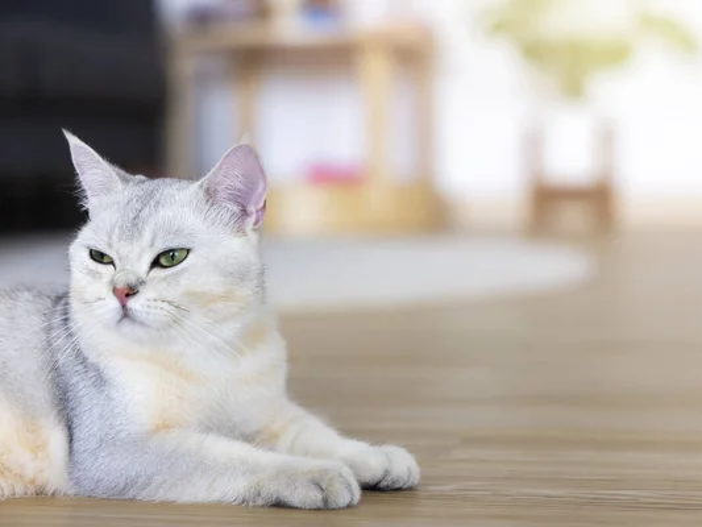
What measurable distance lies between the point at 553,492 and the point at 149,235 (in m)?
0.50

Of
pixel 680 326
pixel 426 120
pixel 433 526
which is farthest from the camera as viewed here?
pixel 426 120

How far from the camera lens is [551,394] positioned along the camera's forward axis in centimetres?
193

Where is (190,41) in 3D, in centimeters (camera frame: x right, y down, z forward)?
(-73, -101, 567)

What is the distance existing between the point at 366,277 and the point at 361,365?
1470 mm

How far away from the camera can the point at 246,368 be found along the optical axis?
4.44ft

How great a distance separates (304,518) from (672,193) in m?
5.11

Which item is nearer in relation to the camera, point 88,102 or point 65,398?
point 65,398

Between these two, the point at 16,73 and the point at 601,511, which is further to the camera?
the point at 16,73

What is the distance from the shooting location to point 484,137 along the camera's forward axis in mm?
6063

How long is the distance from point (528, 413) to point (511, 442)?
0.21 m

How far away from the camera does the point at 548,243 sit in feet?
16.4

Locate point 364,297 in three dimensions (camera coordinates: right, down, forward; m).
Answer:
(0.04, 0.09, 3.33)

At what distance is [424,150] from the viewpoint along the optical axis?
19.6ft

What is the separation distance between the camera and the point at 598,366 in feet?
7.23

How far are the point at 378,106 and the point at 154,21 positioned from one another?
1.04m

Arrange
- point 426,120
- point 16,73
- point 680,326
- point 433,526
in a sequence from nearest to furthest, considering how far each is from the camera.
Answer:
point 433,526, point 680,326, point 16,73, point 426,120

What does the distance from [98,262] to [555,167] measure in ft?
16.2

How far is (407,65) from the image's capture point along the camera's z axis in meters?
6.08

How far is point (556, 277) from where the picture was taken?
3784mm

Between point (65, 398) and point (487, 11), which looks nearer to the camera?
point (65, 398)

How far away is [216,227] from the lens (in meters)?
1.36

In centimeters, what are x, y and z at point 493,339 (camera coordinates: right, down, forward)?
(29, 16, 256)
